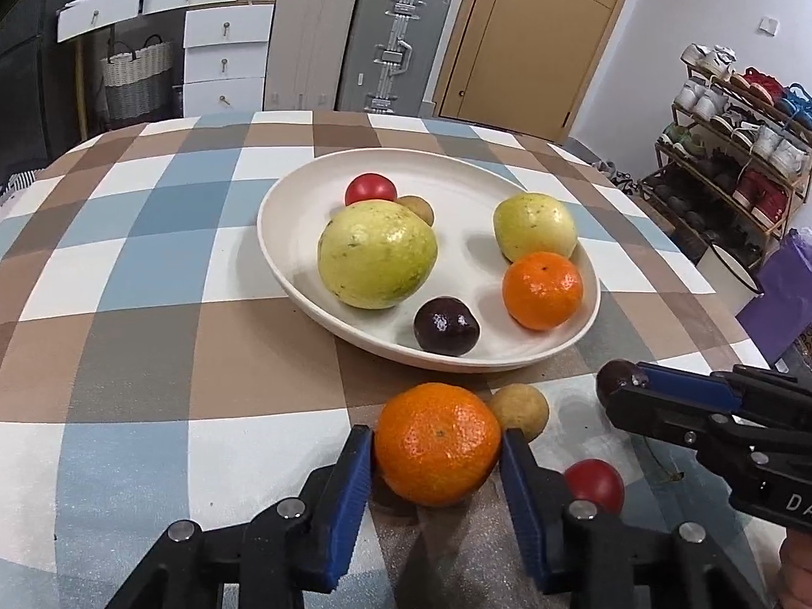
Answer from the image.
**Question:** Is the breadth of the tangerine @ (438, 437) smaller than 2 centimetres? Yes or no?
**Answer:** No

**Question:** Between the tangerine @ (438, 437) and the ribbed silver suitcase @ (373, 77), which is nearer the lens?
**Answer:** The tangerine

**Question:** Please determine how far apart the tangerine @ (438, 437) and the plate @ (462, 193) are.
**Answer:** Approximately 21.1 centimetres

